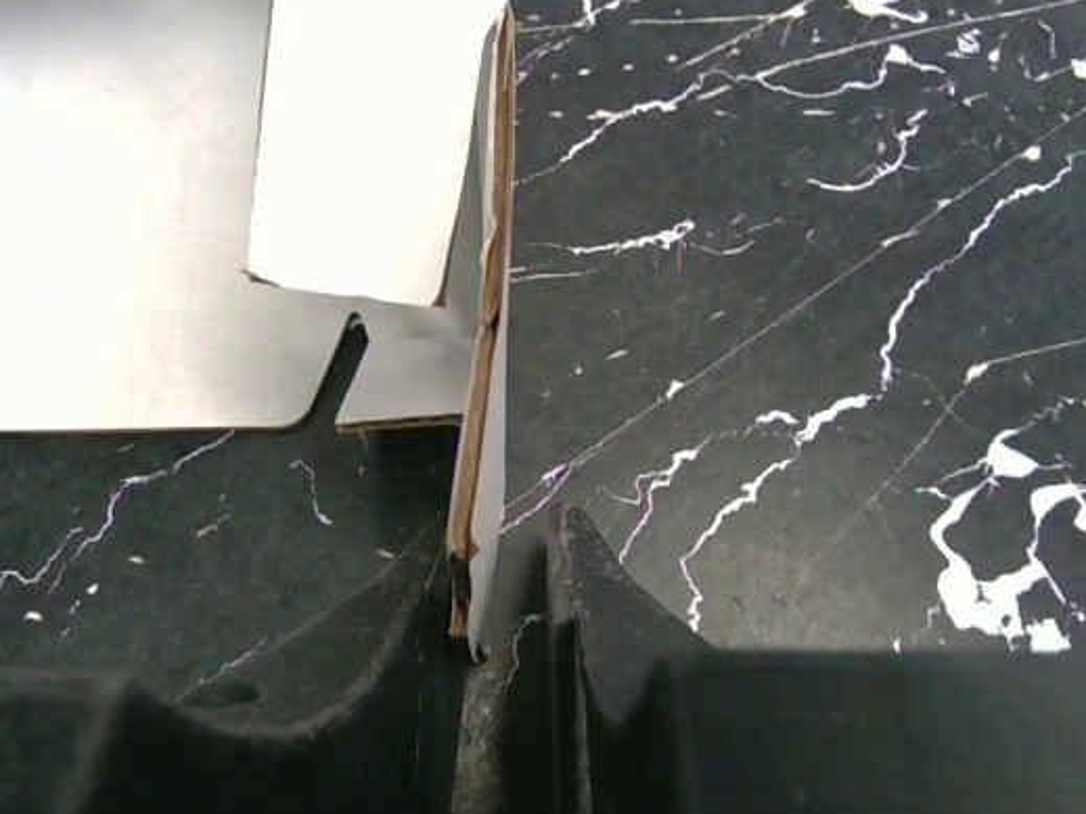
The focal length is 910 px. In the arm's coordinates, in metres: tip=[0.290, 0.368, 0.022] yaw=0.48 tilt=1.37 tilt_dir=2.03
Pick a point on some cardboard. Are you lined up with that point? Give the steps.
Cardboard: pixel (19, 201)
Spot straight below the gripper: (504, 539)
Gap right in the picture ≈ -0.091 m
Gap up in the picture ≈ 0.061 m
Picture right, in the arm's axes = (cos(yaw), sin(yaw)) = (cos(0.48), sin(0.48)) = (0.887, 0.462)
Picture up, in the arm's axes = (-sin(yaw), cos(yaw)) = (-0.462, 0.887)
Move = gap right · picture right + gap up · picture up = -0.091 · (0.887, 0.462) + 0.061 · (-0.462, 0.887) = (-0.109, 0.012) m
Goal = tip + move = (0.290, 0.368) + (-0.109, 0.012) = (0.181, 0.380) m
Length of the move = √((-0.109)² + 0.012²) = 0.110 m
Lined up (within 0.02 m)? 0.110 ≥ 0.02, so no
